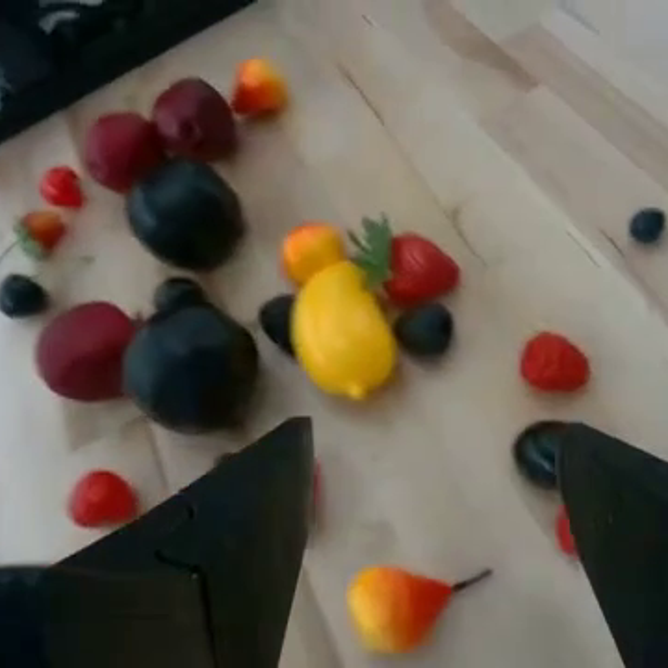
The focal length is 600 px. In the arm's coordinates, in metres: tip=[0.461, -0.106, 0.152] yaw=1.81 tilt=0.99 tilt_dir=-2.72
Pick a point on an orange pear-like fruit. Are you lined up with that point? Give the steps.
Orange pear-like fruit: pixel (396, 603)
Spot straight below the gripper: (509, 594)
Error right in the picture ≈ -0.035 m
Error up in the picture ≈ -0.006 m
Picture right, in the arm's axes = (cos(yaw), sin(yaw)) = (cos(1.81), sin(1.81)) = (-0.237, 0.972)
Picture up, in the arm's axes = (-sin(yaw), cos(yaw)) = (-0.972, -0.237)
Move = error right · picture right + error up · picture up = -0.035 · (-0.237, 0.972) + (-0.006) · (-0.972, -0.237) = (0.014, -0.033) m
New position = tip + move = (0.461, -0.106) + (0.014, -0.033) = (0.475, -0.139) m
Length of the move = √(0.014² + (-0.033)²) = 0.036 m
Lined up (within 0.02 m)? 0.036 ≥ 0.02, so no
